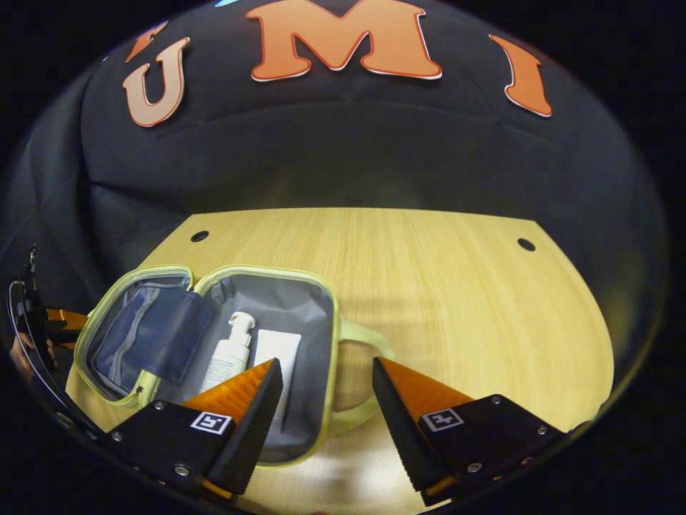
Depth estimate for pixel <475, 392>, please. Measure in centimeters. -> 21.5 cm
Can you see whether pixel <298, 239> or pixel <228, 386> is farther from the camera? -> pixel <298, 239>
Is pixel <361, 335> or pixel <476, 199> the nearer one? -> pixel <361, 335>
Which one is more in the foreground, pixel <228, 247> or pixel <166, 369>? -> pixel <166, 369>
Please give distance of pixel <228, 386> from pixel <361, 335>. Measure in centimeters. -> 18.6 cm
